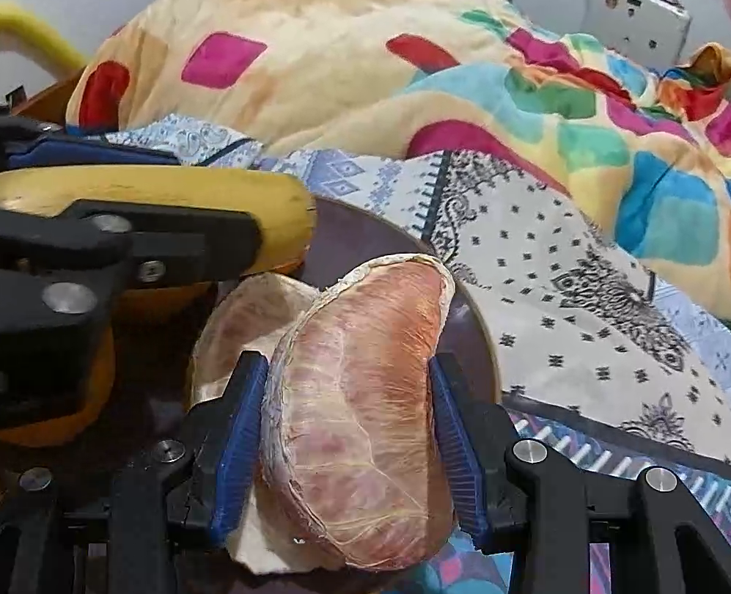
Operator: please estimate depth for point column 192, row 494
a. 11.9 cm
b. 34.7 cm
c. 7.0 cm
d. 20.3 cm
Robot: c
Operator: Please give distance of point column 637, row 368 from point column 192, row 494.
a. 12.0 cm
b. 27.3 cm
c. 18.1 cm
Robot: c
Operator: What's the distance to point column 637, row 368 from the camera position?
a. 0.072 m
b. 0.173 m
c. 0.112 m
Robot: b
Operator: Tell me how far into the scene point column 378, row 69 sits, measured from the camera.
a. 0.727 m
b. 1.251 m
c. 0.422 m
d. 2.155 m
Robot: c
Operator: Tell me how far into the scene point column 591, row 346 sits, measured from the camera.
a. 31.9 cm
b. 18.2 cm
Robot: b
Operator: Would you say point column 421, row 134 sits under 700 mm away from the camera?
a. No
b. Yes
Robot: b
